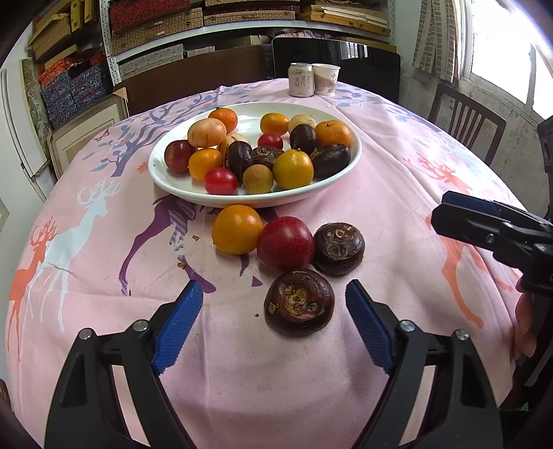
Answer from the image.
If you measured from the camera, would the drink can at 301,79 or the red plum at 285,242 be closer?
The red plum is nearer.

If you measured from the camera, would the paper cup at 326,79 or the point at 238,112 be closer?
The point at 238,112 is nearer.

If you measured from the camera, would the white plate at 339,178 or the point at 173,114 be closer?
The white plate at 339,178 is nearer.

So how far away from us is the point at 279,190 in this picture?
Somewhere near 19.5 cm.

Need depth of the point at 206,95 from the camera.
49.8 cm, roughly.

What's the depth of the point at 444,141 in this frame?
Close to 29.0 cm.

